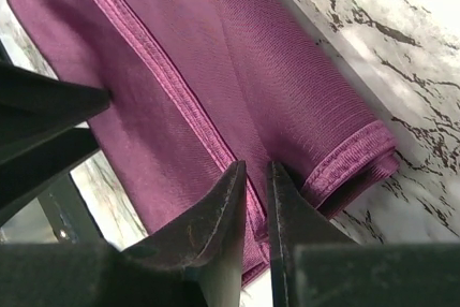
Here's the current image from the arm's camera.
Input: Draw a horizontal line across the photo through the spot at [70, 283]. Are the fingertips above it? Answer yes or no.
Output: Yes
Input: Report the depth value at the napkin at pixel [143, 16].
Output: 7.3 inches
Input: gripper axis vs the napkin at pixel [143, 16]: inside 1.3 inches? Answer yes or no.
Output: No
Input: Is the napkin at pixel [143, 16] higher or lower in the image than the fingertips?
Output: Higher
